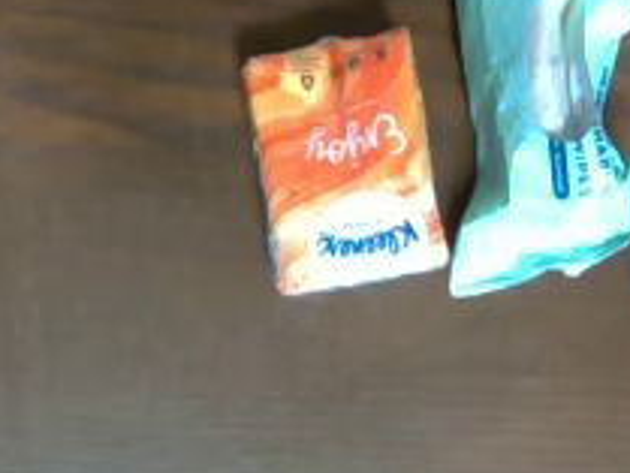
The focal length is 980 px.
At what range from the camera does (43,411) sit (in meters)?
0.31

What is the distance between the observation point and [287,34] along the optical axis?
33.4 cm

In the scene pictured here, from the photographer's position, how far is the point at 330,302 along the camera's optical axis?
327 mm

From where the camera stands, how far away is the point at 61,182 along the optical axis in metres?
0.32

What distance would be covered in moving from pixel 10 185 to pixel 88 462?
0.09m

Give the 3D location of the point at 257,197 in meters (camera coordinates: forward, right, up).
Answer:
(0.327, -0.020, 0.012)

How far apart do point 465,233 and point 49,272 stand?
0.438 feet

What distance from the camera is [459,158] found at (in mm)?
337

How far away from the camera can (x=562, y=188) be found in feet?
0.97

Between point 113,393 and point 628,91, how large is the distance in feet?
0.66

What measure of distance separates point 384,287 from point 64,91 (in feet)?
0.40

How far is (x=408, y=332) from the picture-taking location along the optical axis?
329mm

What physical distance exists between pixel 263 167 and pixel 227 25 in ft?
0.19

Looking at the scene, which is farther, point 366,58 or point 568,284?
point 568,284

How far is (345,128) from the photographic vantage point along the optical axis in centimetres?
30.0

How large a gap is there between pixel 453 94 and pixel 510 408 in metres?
0.11

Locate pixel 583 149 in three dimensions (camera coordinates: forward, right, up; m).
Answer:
(0.296, 0.077, 0.024)

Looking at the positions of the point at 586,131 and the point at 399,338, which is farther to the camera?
the point at 399,338

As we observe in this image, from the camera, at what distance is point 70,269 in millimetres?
317

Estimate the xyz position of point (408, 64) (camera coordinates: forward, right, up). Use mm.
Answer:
(304, 27, 50)
